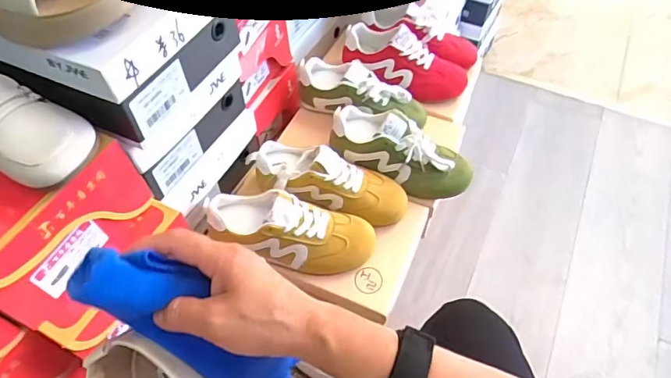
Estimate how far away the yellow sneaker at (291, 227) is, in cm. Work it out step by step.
Opposite edges: (209, 201), (370, 257)
Physical size parallel to the image plane ~ 23.1 cm
Size in pixels = sqrt((370 - 209)**2 + (257 - 201)**2) = 170 px
Focal length ~ 460 px
Depth = focal length * physical size / size in pixels = 460 * 23.1 / 170 = 62.5 cm
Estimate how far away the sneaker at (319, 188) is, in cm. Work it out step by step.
Opposite edges: (250, 154), (407, 204)
Physical size parallel to the image plane ~ 24.2 cm
Size in pixels = sqrt((407 - 250)**2 + (204 - 154)**2) = 165 px
Depth = focal length * physical size / size in pixels = 460 * 24.2 / 165 = 67.5 cm
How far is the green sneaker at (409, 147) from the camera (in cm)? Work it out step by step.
Opposite edges: (334, 114), (467, 187)
Physical size parallel to the image plane ~ 23.4 cm
Size in pixels = sqrt((467 - 334)**2 + (187 - 114)**2) = 152 px
Depth = focal length * physical size / size in pixels = 460 * 23.4 / 152 = 70.8 cm
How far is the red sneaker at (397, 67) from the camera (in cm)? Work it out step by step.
Opposite edges: (345, 30), (464, 90)
Physical size parallel to the image plane ~ 23.9 cm
Size in pixels = sqrt((464 - 345)**2 + (90 - 30)**2) = 133 px
Depth = focal length * physical size / size in pixels = 460 * 23.9 / 133 = 82.7 cm
